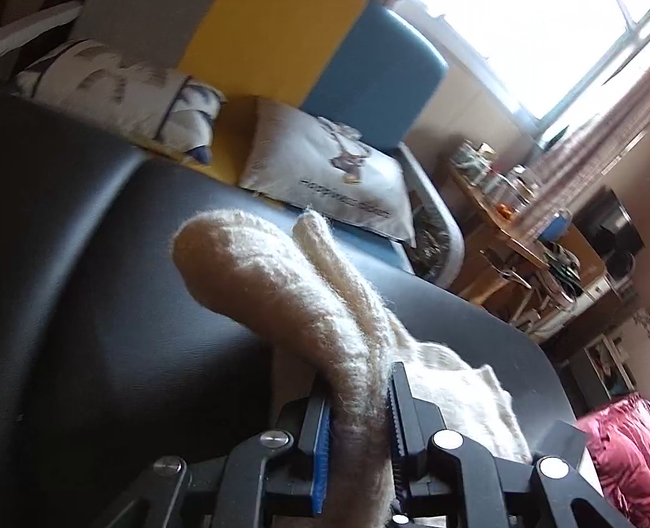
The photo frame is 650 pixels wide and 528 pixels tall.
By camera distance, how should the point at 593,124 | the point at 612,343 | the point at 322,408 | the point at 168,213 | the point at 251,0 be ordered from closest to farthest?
the point at 322,408 < the point at 168,213 < the point at 251,0 < the point at 593,124 < the point at 612,343

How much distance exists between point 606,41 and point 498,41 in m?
0.785

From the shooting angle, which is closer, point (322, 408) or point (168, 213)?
point (322, 408)

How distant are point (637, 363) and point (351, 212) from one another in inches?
106.27

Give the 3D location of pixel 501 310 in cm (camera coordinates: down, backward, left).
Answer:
(26.6, -182.7, -101.0)

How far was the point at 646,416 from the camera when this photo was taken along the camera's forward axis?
3.650 ft

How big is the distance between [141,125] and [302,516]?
0.741 meters

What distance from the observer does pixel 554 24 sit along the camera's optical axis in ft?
3.712

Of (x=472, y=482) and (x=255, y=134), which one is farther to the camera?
(x=255, y=134)

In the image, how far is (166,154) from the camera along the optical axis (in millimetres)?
660

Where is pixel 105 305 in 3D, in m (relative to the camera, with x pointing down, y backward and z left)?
(0.030, -0.232, 0.171)

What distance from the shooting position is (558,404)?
0.563 m

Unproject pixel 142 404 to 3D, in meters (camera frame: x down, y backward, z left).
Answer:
(0.093, -0.202, 0.126)

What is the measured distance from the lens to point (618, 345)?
2021 mm

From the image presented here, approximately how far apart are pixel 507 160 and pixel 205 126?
4.996ft

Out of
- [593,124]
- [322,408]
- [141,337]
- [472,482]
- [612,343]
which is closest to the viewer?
[472,482]

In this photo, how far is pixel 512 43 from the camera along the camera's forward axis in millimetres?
1218

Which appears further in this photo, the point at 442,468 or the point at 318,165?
the point at 318,165

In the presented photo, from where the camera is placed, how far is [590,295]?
73.83 inches

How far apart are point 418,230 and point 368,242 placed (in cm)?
20.9

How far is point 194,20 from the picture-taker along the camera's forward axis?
2.410 feet

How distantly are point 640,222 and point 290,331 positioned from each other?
327.8cm

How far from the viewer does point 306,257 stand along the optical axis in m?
0.133
